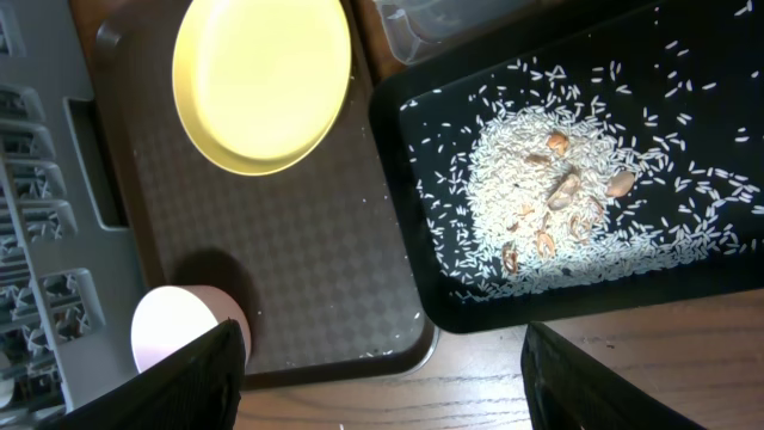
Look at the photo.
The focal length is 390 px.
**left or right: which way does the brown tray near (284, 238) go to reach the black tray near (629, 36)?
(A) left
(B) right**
B

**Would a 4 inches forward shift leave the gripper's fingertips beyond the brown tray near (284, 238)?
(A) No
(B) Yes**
A

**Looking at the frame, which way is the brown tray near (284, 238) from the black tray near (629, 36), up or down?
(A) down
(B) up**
A

